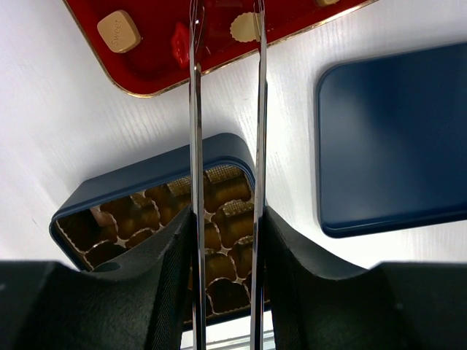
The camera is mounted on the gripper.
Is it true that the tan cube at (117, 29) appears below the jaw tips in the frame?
No.
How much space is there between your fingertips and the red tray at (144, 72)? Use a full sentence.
The straight-line distance between the gripper tips and the red tray is 15 cm.
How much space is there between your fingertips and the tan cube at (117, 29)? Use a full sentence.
The straight-line distance between the gripper tips and the tan cube at (117, 29) is 16 cm.
